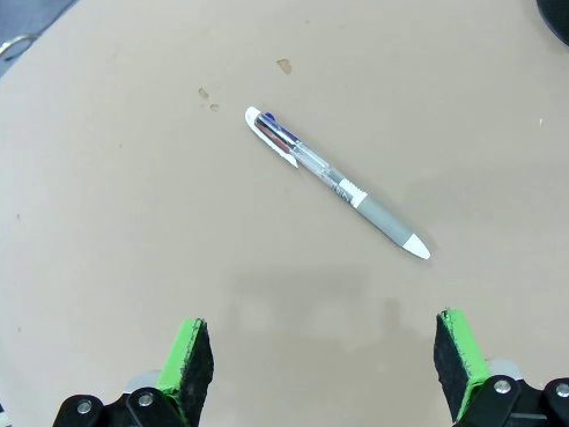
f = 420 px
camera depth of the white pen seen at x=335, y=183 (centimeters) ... 24.1
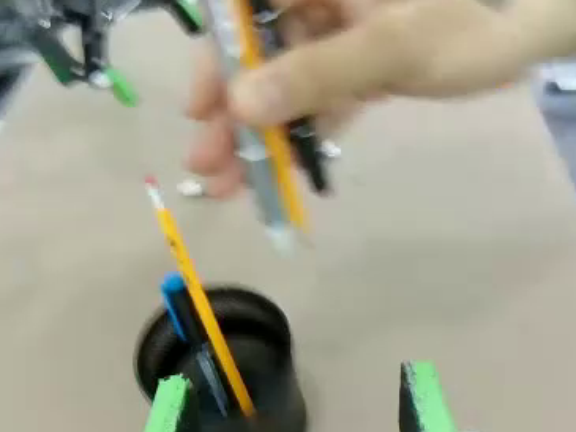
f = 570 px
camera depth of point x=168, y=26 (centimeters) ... 70.4
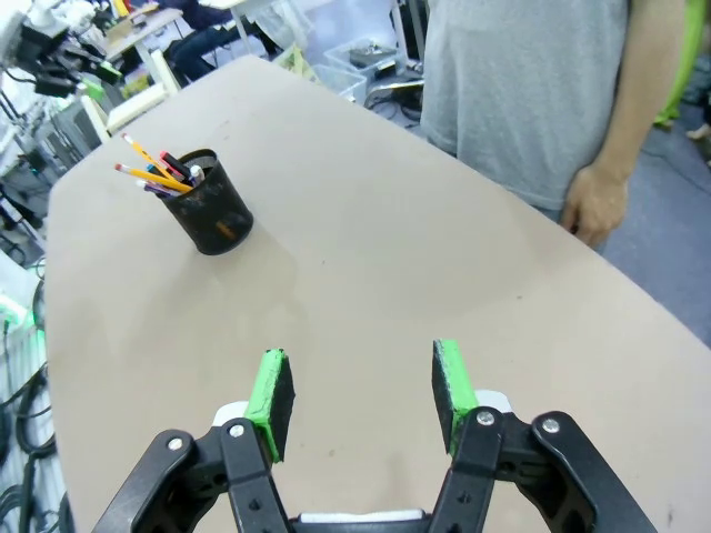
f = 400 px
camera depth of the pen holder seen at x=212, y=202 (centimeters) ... 40.9
